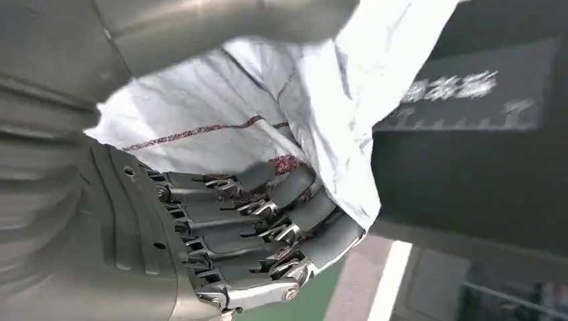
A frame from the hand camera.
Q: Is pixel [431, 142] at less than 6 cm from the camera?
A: No
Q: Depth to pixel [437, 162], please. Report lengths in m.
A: Approx. 0.143 m
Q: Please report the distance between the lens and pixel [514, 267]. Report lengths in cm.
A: Approx. 10.9 cm
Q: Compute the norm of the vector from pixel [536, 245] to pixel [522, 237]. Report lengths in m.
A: Approx. 0.005 m
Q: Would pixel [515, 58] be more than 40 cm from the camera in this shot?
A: No
